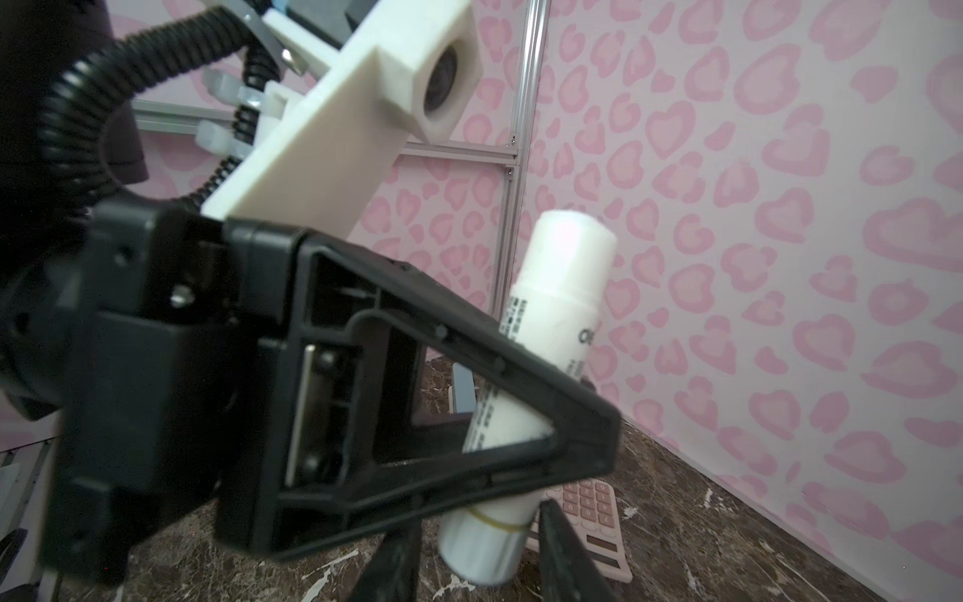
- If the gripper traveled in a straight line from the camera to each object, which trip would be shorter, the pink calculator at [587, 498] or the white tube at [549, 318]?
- the white tube
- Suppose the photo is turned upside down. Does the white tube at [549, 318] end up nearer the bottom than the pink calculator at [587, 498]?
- yes
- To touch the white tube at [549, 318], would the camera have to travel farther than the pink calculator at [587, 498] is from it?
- no
